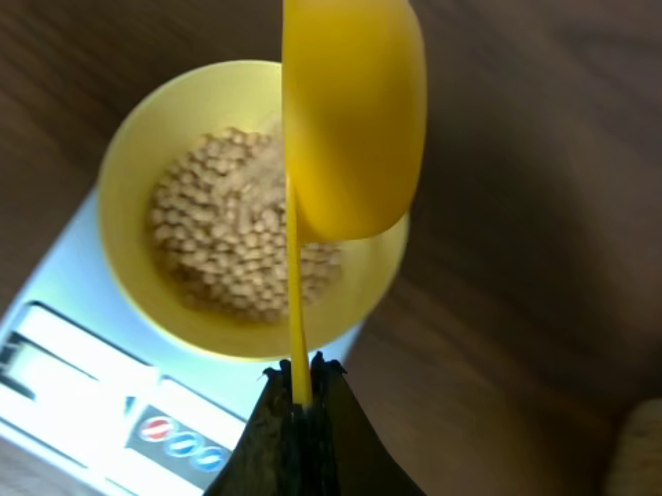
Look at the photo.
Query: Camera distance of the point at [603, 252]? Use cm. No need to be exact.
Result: ~30 centimeters
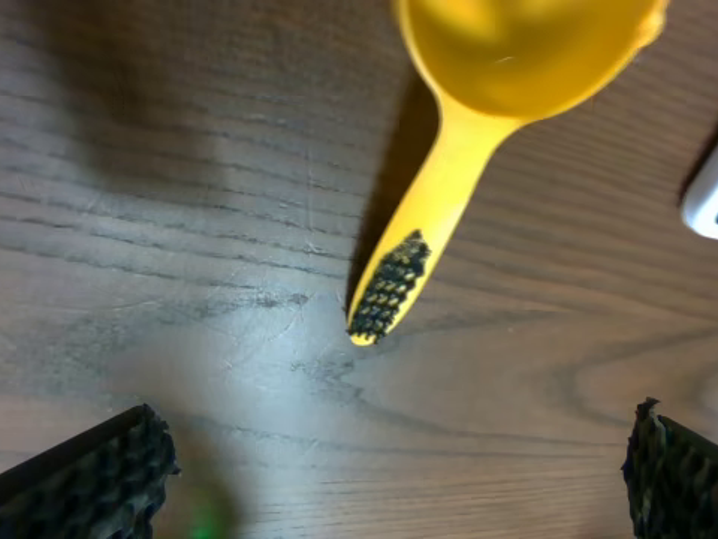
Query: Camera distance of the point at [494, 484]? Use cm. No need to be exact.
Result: ~25 centimeters
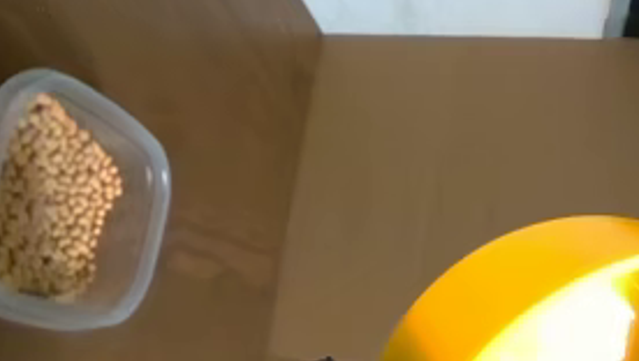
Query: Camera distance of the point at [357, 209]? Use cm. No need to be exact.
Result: ~88 centimeters
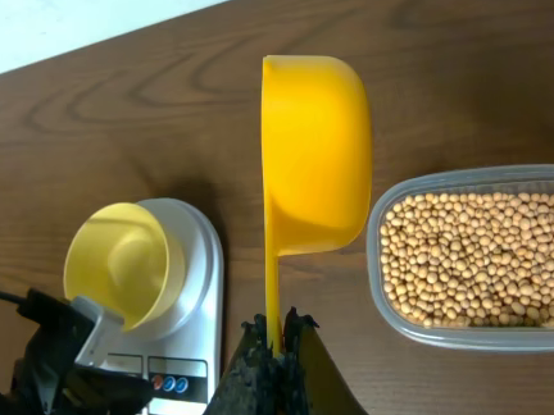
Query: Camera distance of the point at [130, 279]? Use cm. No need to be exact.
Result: ~41 centimeters
